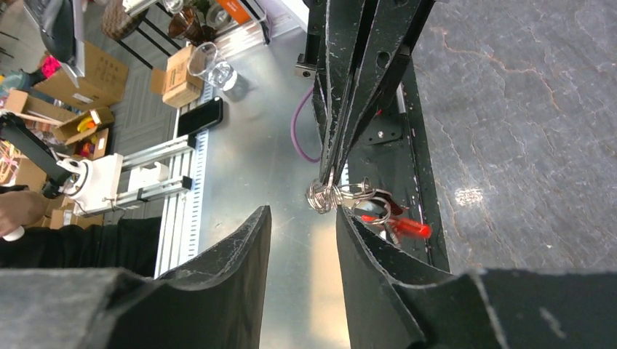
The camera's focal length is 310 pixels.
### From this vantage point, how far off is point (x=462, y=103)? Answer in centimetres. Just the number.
51.5

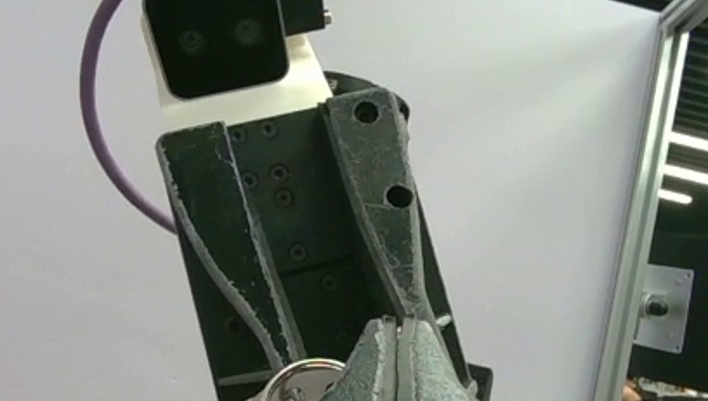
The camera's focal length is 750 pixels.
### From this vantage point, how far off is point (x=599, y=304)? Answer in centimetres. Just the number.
86.9

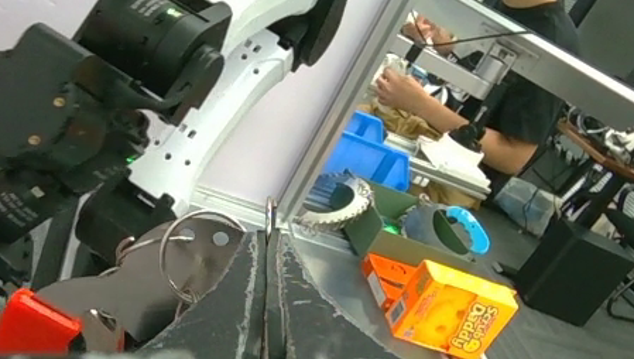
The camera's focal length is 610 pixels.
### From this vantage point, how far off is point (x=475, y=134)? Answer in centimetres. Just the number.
149.9

